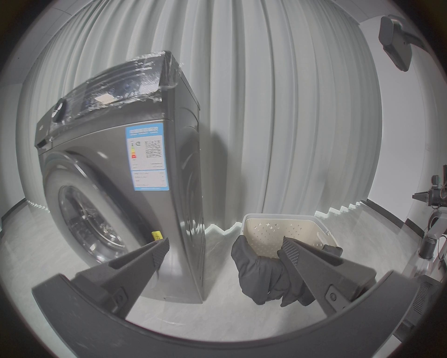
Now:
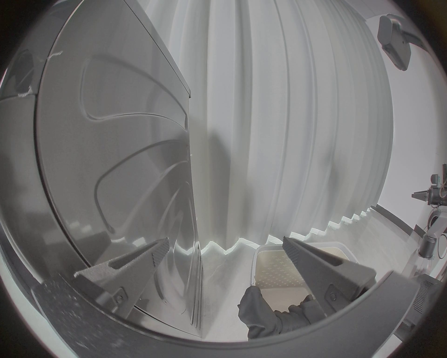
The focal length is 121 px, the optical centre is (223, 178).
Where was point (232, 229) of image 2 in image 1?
[230, 214]
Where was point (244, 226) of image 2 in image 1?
[239, 212]
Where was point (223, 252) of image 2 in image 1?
[222, 232]
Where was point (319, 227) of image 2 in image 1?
[307, 215]
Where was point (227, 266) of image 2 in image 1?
[225, 243]
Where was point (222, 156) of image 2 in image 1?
[222, 152]
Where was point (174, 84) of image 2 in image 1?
[194, 106]
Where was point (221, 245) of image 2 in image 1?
[220, 226]
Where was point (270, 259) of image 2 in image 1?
[256, 224]
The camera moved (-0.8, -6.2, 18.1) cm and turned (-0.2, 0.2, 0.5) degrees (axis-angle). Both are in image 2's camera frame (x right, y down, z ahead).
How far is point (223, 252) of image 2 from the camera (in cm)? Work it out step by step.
Match in image 1: (222, 232)
Lens distortion: too large to triangulate
Depth ≈ 71.9 cm
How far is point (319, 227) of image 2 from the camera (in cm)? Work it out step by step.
Match in image 1: (307, 215)
Lens distortion: too large to triangulate
Depth ≈ 79.3 cm
